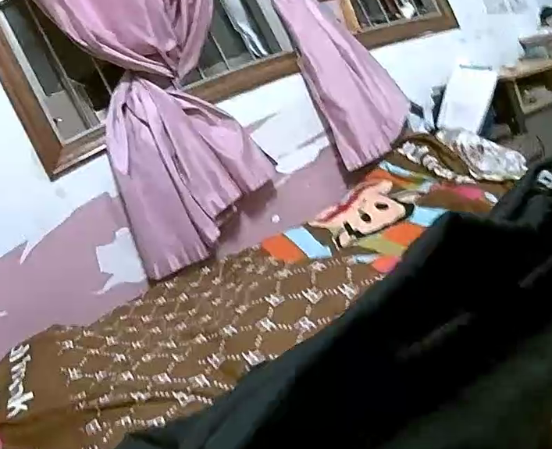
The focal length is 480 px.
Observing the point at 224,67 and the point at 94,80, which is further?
the point at 224,67

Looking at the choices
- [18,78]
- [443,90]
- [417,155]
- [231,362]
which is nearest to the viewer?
[231,362]

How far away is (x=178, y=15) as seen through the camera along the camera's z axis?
129.3cm

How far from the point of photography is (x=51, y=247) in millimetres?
1190

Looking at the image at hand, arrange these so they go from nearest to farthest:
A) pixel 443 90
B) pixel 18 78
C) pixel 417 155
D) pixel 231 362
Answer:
pixel 231 362, pixel 18 78, pixel 417 155, pixel 443 90

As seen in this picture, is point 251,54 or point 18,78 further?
point 251,54

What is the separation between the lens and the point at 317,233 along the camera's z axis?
4.181 ft

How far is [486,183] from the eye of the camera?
1207 millimetres

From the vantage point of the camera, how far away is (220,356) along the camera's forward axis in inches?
29.18

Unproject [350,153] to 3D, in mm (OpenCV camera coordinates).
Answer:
(239, -232, 1517)

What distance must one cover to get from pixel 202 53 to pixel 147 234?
2.002ft

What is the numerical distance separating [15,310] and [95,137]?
52.9 centimetres

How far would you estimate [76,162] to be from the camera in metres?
1.214

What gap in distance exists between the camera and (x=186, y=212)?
1265mm

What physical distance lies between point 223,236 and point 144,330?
0.462 metres

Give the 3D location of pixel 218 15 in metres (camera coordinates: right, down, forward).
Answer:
(-0.152, -0.688, 1.447)

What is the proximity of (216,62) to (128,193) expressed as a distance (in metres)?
0.521

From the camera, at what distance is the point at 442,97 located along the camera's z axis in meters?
1.686

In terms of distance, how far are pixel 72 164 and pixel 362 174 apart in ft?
2.986

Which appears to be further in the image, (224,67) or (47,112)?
(224,67)

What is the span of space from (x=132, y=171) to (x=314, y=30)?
0.728 metres

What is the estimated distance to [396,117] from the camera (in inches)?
61.01

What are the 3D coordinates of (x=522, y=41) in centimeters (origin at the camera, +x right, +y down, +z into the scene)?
(111.9, -88.0, 185.0)
